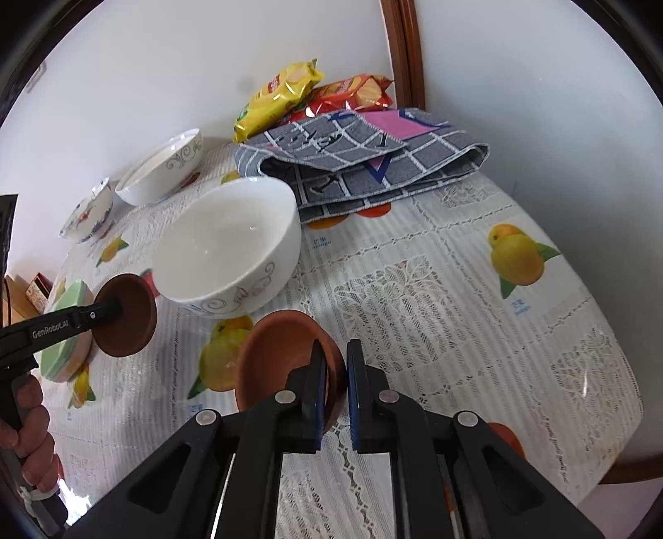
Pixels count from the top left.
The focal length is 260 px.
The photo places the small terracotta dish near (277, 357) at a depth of 133 millimetres.
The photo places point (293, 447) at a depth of 65 millimetres.
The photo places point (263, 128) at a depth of 369 millimetres.
